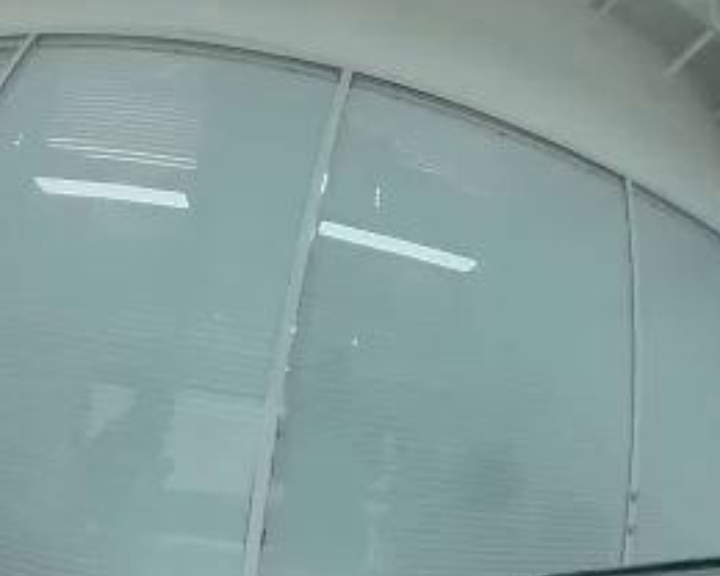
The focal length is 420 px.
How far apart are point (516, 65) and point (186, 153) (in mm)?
1247

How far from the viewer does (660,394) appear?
114.2 cm

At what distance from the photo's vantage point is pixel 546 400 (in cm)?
105.7

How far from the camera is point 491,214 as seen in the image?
1258 mm

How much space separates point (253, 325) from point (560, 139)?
123.0 cm

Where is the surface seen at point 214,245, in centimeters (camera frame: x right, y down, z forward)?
(-36.1, -11.6, 105.9)

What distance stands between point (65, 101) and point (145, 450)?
106.1 cm

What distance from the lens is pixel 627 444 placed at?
105.1 cm

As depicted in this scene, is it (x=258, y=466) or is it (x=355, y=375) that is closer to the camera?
(x=258, y=466)

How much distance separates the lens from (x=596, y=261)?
4.201ft

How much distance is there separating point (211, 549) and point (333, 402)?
0.441 m

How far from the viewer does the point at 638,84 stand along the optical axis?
5.818 ft

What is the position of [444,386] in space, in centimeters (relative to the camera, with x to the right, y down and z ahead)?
(21.3, 24.3, 102.0)

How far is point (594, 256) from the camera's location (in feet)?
4.225

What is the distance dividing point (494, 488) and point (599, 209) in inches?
40.93

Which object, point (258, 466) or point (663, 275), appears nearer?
point (258, 466)

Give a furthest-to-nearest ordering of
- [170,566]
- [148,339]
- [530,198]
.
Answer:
[530,198]
[148,339]
[170,566]

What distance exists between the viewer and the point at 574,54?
1.722m

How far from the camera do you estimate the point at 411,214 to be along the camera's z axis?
47.30 inches

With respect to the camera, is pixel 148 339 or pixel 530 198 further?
pixel 530 198

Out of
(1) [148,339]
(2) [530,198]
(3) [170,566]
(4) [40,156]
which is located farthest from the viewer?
(2) [530,198]

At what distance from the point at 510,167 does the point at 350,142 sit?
1.696ft

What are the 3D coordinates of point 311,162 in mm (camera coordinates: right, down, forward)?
(-136, -355, 1212)
